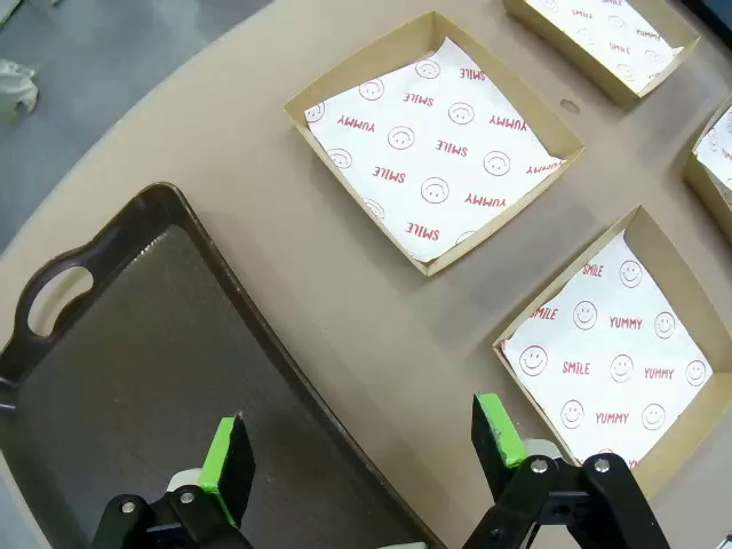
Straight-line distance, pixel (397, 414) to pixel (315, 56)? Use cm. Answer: About 25.9 centimeters.
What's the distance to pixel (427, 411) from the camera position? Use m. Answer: About 0.235 meters.
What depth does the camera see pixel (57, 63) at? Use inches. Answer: About 35.6 inches.
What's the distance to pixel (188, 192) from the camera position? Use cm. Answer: About 27.5 centimeters.
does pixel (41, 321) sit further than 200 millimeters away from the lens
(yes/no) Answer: Yes.
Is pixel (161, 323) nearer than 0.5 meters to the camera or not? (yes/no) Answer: Yes.
